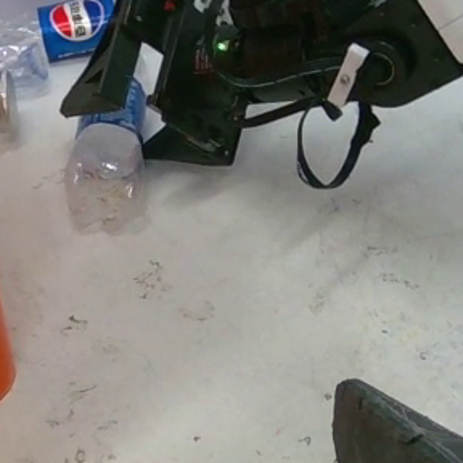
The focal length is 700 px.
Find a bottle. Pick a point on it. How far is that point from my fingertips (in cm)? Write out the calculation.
Where the fingertips would meet: pixel (124, 390), depth ≈ 14.9 cm
Bottle: pixel (103, 177), depth ≈ 53.5 cm
Ahead = object depth − fingertip depth = 53.5 − 14.9 = 38.6 cm
Right of the fingertips ≈ -2.9 cm
Down from the fingertips ≈ -11.9 cm
Distance = √(ahead² + right² + down²) = √(38.6² + (-2.9)² + (-11.9)²) = 40.5 cm
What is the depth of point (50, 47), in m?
0.69
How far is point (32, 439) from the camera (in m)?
0.46
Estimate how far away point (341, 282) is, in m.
0.53
